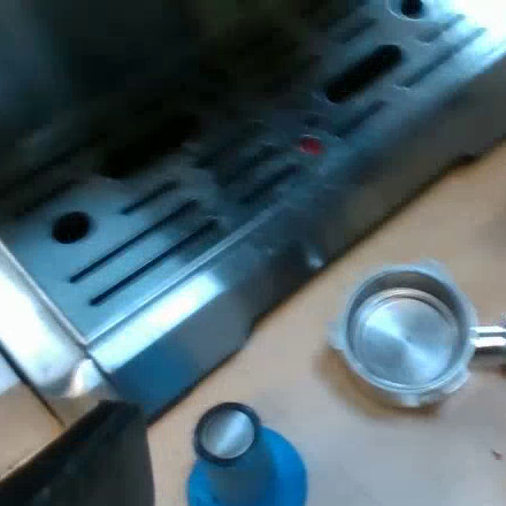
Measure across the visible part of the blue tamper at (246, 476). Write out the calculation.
Real size ≈ 5.0 cm
Opposite edges: (192, 468), (308, 487)
Apparent size = sqrt((308 - 192)^2 + (487 - 468)^2) = 118 px
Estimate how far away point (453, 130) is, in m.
0.359
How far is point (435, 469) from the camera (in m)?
0.311
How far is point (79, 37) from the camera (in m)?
0.323
